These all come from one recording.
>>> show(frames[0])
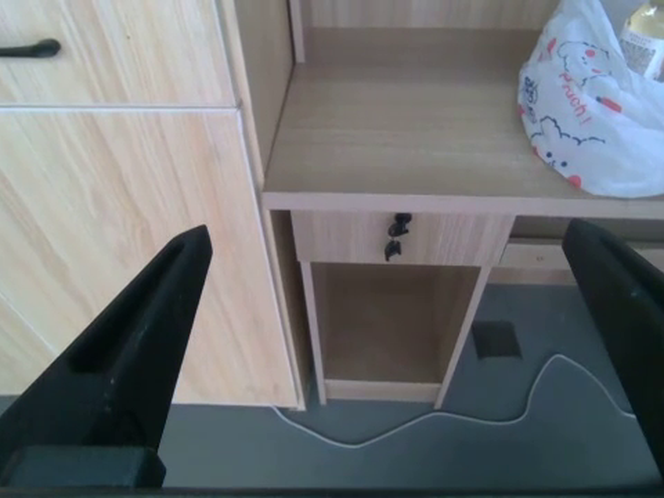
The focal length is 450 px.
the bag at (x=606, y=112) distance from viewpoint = 51.2cm
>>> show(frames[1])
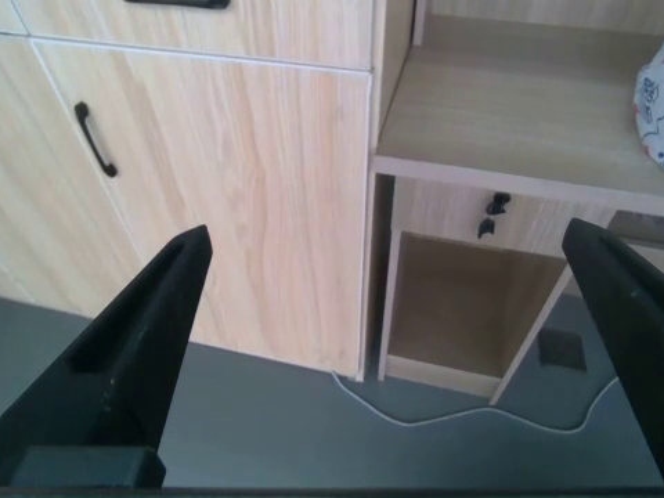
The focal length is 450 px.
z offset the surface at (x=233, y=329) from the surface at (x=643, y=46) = 25.7cm
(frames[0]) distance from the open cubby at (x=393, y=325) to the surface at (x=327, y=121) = 59.5cm
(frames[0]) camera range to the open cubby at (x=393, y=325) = 109.9cm
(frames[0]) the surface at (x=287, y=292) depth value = 74.0cm
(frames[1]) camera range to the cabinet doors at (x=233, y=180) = 69.8cm
